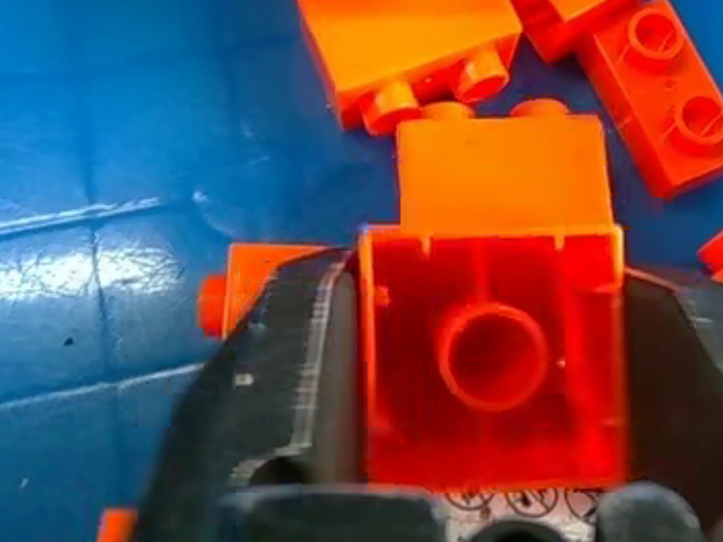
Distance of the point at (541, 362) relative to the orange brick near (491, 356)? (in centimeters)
Around 0.6 cm
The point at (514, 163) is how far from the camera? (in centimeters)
Around 11.0 cm
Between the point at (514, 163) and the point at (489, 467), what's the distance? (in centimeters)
Around 4.1 cm
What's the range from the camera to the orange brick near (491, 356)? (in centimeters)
Around 10.2 cm
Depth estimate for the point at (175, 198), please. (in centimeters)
Around 13.0 cm
